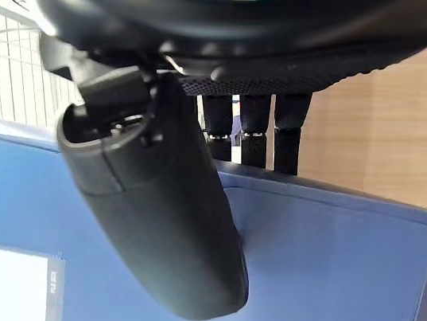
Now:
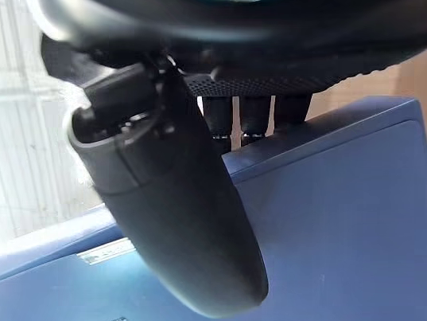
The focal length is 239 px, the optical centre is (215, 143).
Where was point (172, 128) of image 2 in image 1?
moved
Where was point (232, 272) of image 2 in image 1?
moved
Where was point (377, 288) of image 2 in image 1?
out of view
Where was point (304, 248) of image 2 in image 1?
out of view
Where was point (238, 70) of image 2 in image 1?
on the gripper
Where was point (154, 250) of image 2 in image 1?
moved
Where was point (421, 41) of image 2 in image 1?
on the gripper
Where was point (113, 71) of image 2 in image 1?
moved
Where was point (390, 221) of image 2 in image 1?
out of view
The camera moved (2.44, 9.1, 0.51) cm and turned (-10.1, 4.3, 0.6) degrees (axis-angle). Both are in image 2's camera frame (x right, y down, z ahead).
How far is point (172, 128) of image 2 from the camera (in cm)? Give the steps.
In image 1: it moved, so can't triangulate
Estimated depth ≈ 6.0 cm
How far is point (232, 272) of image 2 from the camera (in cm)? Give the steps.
In image 1: it moved, so can't triangulate
Estimated depth ≈ 7.6 cm
